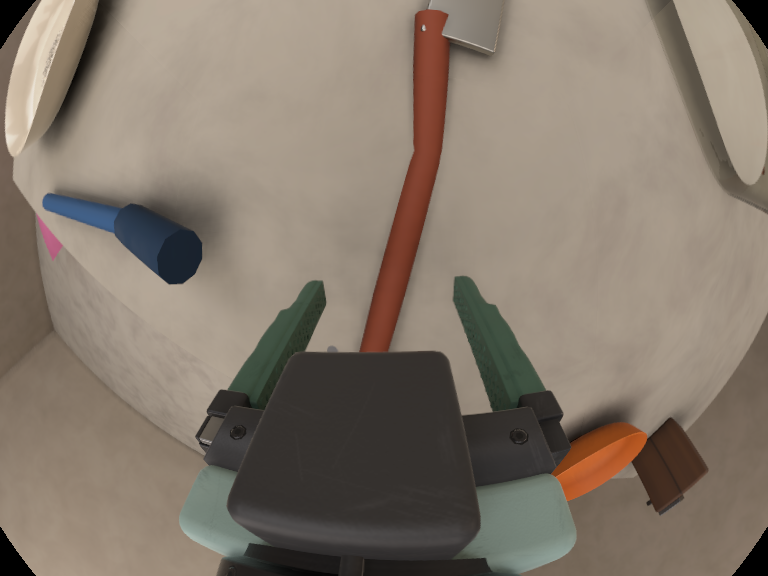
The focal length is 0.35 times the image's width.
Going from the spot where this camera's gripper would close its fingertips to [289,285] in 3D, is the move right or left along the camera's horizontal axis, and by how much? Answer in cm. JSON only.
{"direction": "left", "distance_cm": 7.8}

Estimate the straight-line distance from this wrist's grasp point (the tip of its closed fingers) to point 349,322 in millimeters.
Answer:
66

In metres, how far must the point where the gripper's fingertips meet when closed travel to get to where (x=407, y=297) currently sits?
0.043

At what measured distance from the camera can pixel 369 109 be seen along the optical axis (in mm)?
152

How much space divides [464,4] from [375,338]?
25.7 centimetres

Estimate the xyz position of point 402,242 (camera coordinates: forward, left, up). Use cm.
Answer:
(18.2, -1.2, 3.1)

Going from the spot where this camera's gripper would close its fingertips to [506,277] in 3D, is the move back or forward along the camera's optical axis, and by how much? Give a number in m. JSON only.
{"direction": "forward", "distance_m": 0.030}

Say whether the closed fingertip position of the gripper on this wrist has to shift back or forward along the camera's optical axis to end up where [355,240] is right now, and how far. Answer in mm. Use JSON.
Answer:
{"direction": "forward", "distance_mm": 22}

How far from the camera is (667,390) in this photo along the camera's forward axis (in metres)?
0.272

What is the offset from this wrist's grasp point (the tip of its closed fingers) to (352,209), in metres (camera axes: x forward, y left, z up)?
(0.013, 0.025, 0.055)

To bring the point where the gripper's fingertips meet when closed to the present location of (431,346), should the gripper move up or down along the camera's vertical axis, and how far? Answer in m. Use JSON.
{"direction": "down", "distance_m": 0.049}

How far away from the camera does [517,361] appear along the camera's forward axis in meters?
0.088

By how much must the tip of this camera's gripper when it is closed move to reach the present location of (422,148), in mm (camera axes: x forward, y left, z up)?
(-10, -22, 91)

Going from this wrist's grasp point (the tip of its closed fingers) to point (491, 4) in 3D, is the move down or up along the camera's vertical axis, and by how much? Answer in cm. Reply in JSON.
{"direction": "up", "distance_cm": 19.3}

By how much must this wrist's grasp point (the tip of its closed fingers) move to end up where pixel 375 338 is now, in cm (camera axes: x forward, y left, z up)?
(4.1, 1.0, -3.8)

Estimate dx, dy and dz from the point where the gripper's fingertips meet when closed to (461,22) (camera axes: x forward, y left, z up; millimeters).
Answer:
(-59, -47, 172)

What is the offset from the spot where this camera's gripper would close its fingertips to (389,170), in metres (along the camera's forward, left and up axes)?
(0.001, -0.001, 0.079)

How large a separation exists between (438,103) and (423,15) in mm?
66

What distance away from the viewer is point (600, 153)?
149 millimetres
